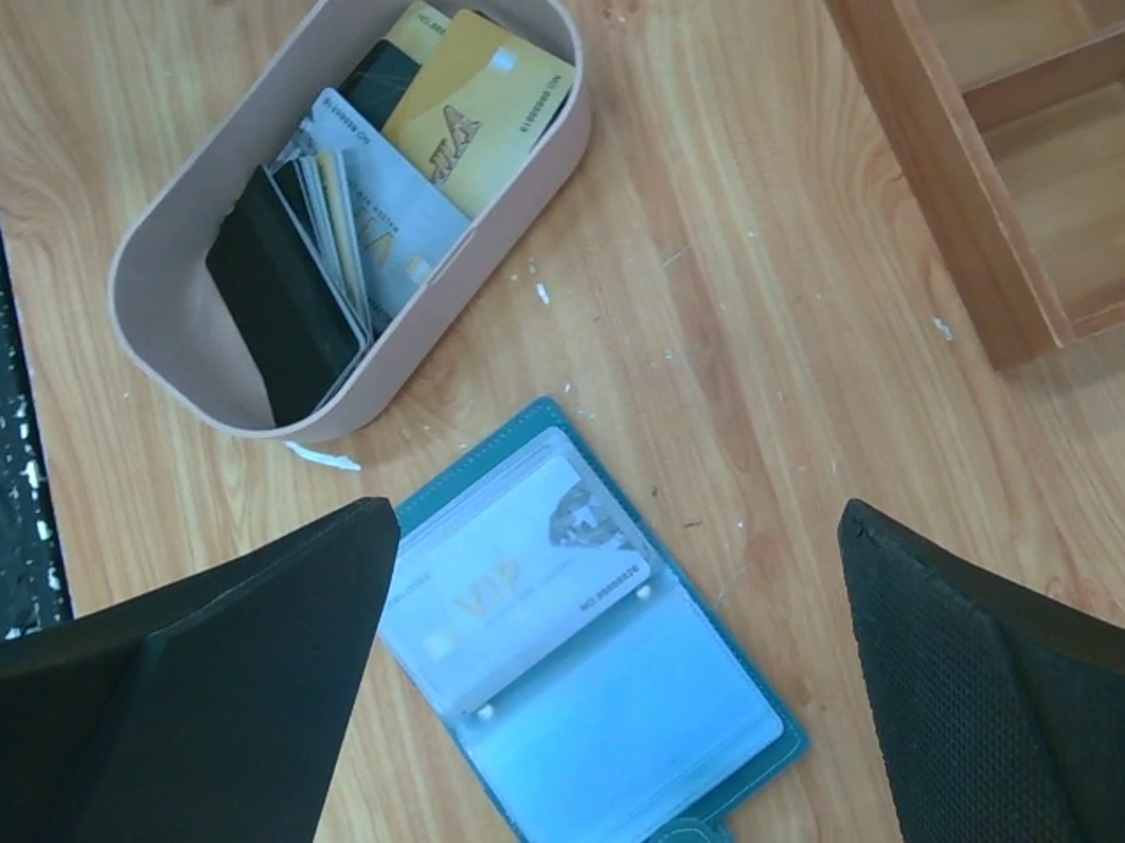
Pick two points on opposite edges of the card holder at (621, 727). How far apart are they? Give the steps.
Real span ~ 10.0 cm
Edges: (461, 749), (687, 578)
Span in pixels = sqrt((687 - 461)**2 + (749 - 578)**2) = 283 px
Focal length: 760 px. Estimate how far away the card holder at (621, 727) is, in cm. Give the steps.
Depth = focal length * real span / span in pixels = 760 * 10.0 / 283 = 26.9 cm
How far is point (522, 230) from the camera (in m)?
0.29
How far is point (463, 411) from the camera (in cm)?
29.1
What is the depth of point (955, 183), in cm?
25.6
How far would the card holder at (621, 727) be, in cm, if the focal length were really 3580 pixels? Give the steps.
Depth = focal length * real span / span in pixels = 3580 * 10.0 / 283 = 126.5 cm
